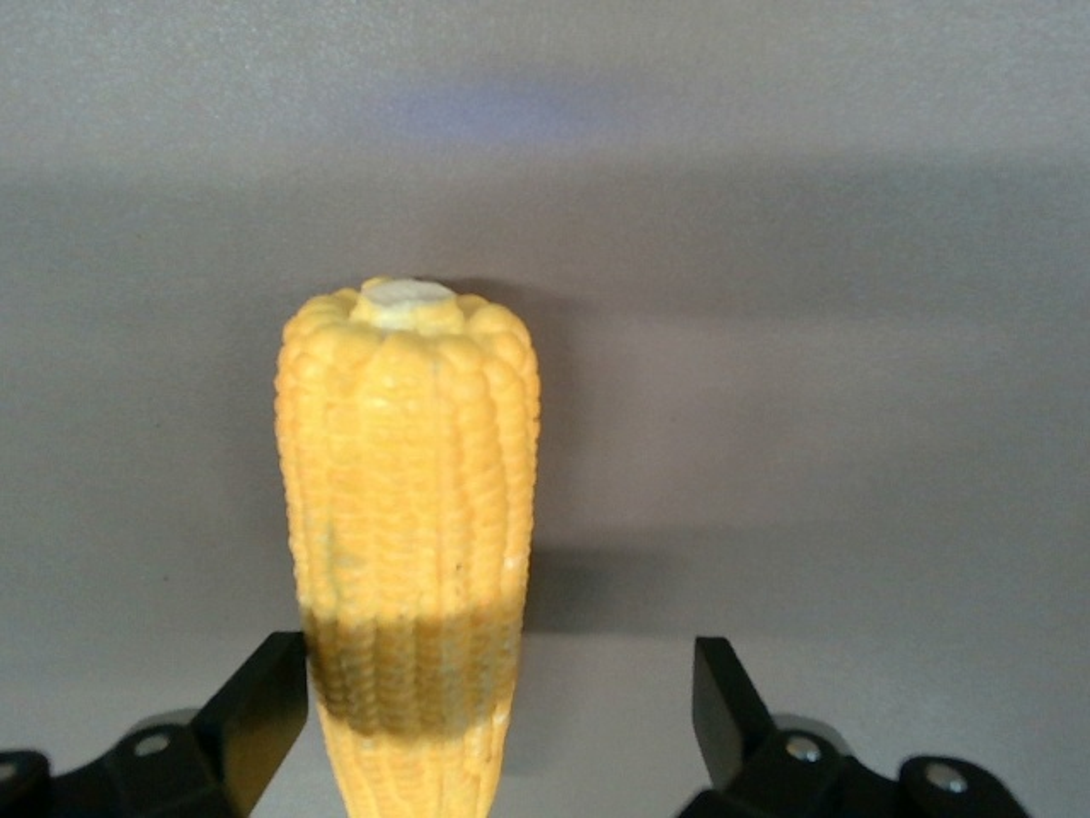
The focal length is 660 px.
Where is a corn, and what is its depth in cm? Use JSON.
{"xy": [411, 513], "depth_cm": 11.8}
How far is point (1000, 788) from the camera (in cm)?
9.5
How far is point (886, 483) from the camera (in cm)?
16.1
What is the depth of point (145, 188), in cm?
13.9
